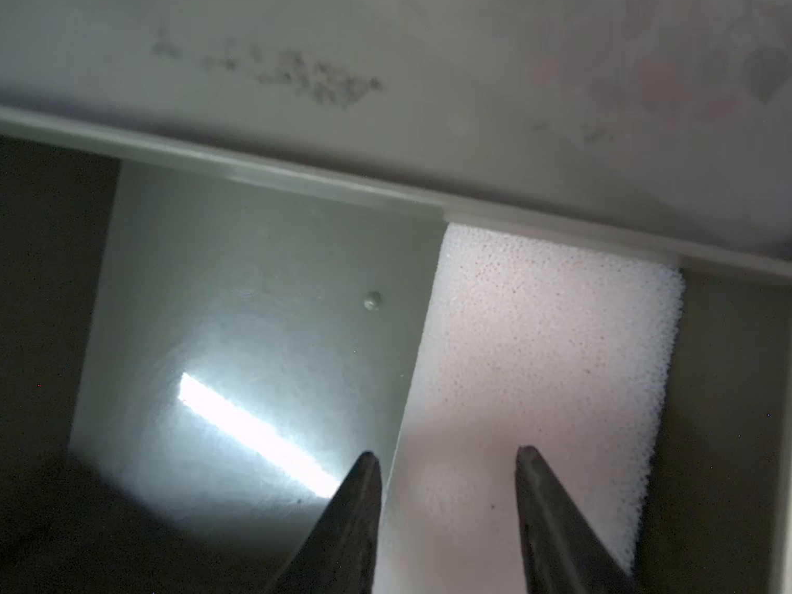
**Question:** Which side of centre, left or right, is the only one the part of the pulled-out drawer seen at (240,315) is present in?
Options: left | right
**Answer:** left

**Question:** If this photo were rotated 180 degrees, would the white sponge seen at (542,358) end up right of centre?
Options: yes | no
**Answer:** no

